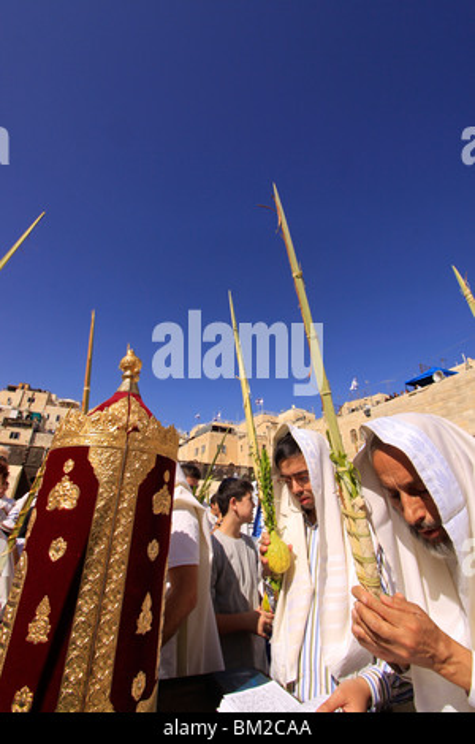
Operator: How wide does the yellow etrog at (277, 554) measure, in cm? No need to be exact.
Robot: 7 centimetres
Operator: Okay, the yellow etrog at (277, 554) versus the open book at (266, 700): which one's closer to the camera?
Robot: the open book
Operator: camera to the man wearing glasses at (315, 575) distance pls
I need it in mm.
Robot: 1242 millimetres
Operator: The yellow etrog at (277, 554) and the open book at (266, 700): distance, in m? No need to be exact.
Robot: 0.36 metres
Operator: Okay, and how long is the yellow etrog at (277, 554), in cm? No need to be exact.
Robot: 13 centimetres
